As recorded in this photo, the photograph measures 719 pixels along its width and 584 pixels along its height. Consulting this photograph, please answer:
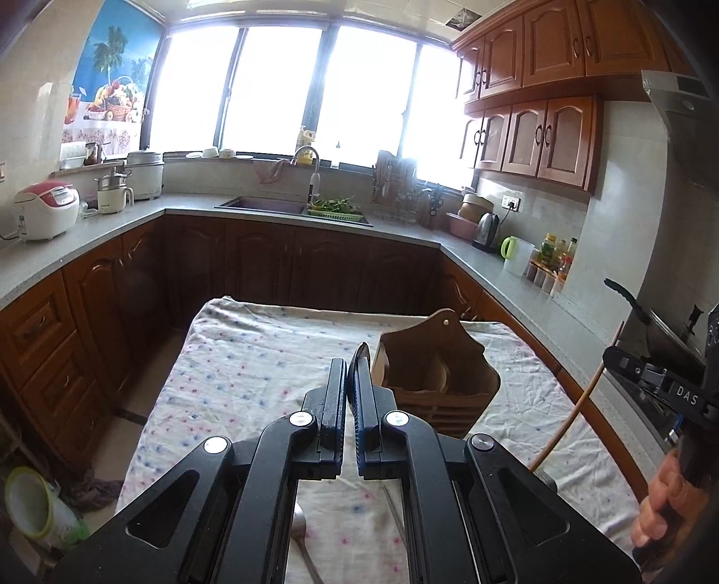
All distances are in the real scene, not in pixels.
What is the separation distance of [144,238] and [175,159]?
903 millimetres

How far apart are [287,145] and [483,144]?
1.305 meters

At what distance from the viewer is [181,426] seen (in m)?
0.283

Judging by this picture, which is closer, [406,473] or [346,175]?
[406,473]

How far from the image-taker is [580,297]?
0.747 meters

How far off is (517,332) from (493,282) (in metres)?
0.248

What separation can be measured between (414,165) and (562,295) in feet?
3.747

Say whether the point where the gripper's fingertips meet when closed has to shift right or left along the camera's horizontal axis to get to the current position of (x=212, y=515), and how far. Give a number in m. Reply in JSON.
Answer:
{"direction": "left", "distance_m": 0.030}

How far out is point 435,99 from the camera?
1.619 metres

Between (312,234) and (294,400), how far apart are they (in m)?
1.000

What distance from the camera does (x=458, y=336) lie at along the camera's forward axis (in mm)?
320

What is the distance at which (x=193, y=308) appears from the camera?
1384 mm

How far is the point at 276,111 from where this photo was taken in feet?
5.281

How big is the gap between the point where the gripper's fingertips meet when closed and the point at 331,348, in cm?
37.9

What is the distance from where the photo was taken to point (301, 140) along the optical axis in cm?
156.2

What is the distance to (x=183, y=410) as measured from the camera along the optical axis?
0.307 m

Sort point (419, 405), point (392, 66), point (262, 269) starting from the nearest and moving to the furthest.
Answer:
point (419, 405), point (262, 269), point (392, 66)

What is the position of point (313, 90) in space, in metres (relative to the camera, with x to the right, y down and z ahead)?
(-0.227, -1.429, 1.550)

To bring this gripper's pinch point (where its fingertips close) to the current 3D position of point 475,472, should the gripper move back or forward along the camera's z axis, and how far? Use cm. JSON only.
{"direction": "back", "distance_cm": 7.8}

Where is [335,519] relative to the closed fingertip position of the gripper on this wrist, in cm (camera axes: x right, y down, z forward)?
(-1.1, 20.5, 9.3)

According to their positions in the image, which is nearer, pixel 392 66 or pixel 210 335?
pixel 210 335

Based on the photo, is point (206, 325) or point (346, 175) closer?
point (206, 325)

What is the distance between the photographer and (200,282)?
1.321 metres

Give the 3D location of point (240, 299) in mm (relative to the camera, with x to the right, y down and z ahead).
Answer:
(-557, 24, 1392)

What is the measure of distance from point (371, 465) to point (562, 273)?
128.4 cm

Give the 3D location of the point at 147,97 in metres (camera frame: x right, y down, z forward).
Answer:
(-1.525, -1.517, 1.290)

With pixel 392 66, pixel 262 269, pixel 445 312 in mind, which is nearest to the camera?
pixel 445 312
